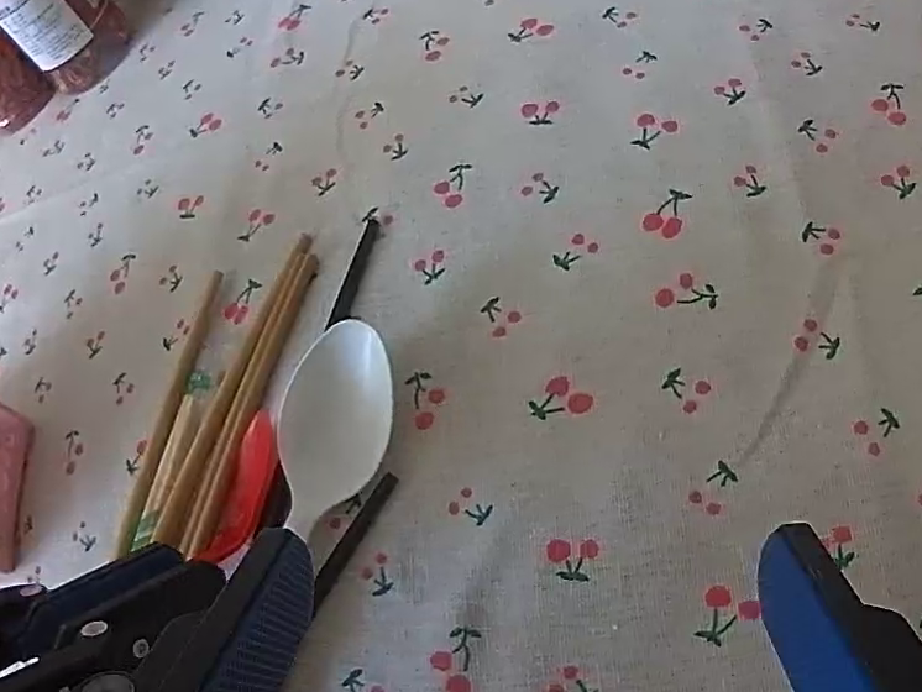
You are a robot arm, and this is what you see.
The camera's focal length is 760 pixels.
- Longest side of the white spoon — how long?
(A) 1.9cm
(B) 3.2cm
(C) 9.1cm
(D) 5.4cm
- (D)
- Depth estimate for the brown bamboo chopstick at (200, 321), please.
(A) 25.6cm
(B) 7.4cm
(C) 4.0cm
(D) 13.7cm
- (A)
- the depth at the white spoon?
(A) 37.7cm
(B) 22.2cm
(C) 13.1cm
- (B)
